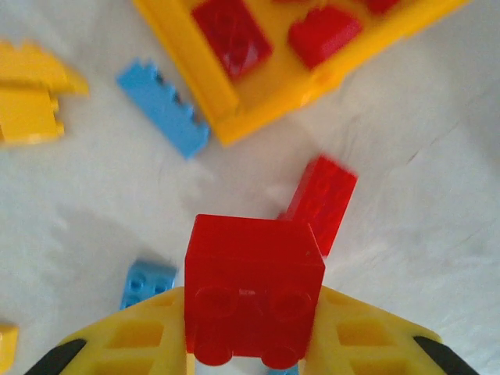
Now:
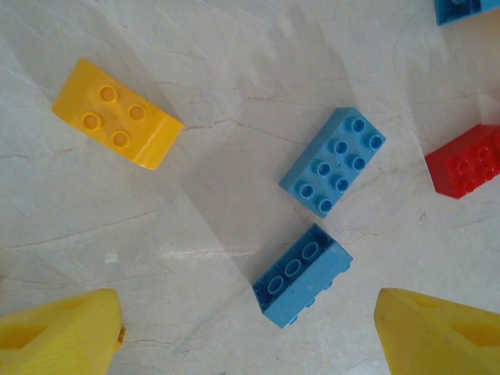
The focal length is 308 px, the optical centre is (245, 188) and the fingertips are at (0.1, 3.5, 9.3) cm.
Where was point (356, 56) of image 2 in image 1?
[130, 215]
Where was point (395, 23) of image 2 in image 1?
[150, 174]
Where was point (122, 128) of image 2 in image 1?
out of view
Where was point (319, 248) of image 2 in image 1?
out of view
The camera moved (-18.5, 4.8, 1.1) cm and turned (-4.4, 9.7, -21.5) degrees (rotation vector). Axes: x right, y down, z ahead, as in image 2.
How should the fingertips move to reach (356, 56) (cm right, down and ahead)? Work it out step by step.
In image 1: (130, 215)
Lens distortion: small
With the camera's turn undone = (130, 215) rotated by (4.4, -9.7, 21.5) degrees = (69, 135)
Shift in x = 69 - 356 = -287 px
Pixels from centre = 69 - 245 = -176 px
Depth = (focal length × move right - pixels from centre × move ahead) / shift = (308 × (-18.5) - (-176) × 1.1) / (-287) = (-5698 - (-193.6)) / (-287) = -5504.4 / (-287) = 19.2 cm
Right of the camera = (x - centre x) × depth / focal length = (356 - 245) × 19.2 / 308 = 6.9 cm
Down from the camera = (y - centre y) × depth / focal length = (56 - 188) × 19.2 / 308 = -8.2 cm
From the fingertips = (right, down, depth) - fingertips = (6.9, -8.2, 19.2) - (0.1, 3.5, 9.3) = (6.8, -11.7, 9.9) cm
Would closing now pinch that exact spot? no
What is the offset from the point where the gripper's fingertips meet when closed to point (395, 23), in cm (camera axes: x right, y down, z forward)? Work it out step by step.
In image 1: (150, 174)
Lens distortion: small
With the camera's turn undone = (150, 174) rotated by (4.4, -9.7, 21.5) degrees = (107, 102)
Shift in x = 107 - 395 = -288 px
Pixels from centre = 107 - 245 = -138 px
Depth = (focal length × move right - pixels from centre × move ahead) / shift = (308 × (-18.5) - (-138) × 1.1) / (-288) = (-5698 - (-151.8)) / (-288) = -5546.2 / (-288) = 19.3 cm
Right of the camera ≈ 9.5 cm
Down from the camera ≈ -10.5 cm
From the fingertips = (right, down, depth) - fingertips = (9.5, -10.5, 19.3) - (0.1, 3.5, 9.3) = (9.4, -14.0, 10.0) cm
Would closing now pinch that exact spot? no
